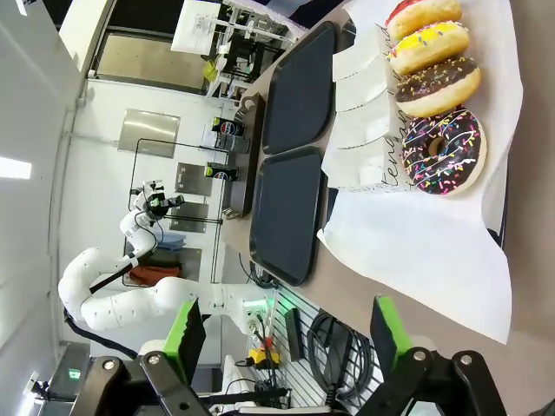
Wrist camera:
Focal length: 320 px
camera-to-spot at [346, 291] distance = 437 millimetres.
the spot at [469, 112] depth value = 225 millimetres.
the spot at [346, 291]–the spot at [208, 203] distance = 3089 millimetres.
the spot at [347, 32] / the spot at [78, 213] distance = 3586 millimetres.
depth reading for the spot at [42, 294] = 2637 millimetres.
measured depth of the spot at [78, 213] = 3138 millimetres.
